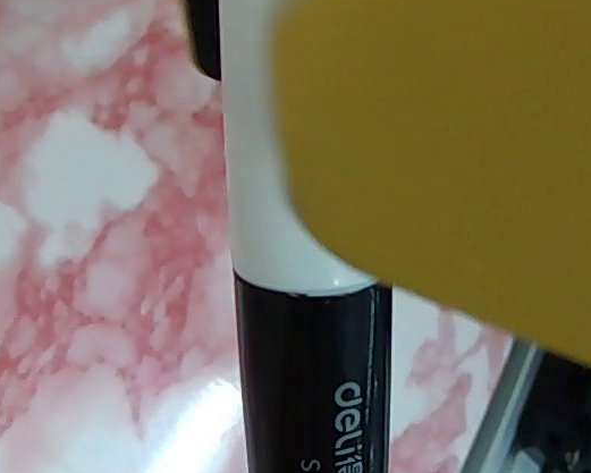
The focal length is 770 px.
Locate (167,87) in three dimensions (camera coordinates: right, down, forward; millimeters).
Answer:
(-46, -53, 272)

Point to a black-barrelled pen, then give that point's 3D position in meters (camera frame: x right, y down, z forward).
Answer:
(312, 419), at (0.001, 0.016, 0.067)

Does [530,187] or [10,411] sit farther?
[10,411]

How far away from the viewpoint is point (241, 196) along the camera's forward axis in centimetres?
6.3

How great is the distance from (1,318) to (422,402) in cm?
17.5

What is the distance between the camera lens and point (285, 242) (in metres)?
0.063

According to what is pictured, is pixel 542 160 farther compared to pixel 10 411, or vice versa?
pixel 10 411

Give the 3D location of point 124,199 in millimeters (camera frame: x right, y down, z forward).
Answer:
(-57, -12, 253)

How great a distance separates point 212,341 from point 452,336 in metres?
0.120

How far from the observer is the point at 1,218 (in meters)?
0.226

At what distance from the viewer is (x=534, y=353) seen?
366 mm

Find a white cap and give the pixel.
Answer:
[255,101]

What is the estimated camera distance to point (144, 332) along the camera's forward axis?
0.248 metres

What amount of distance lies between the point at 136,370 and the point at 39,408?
0.119 ft

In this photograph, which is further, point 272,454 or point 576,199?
point 272,454

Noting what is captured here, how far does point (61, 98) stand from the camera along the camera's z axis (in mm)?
246

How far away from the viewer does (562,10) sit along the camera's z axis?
0.106 feet

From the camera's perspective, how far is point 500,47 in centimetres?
3.5

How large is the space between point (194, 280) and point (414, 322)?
10.4 cm
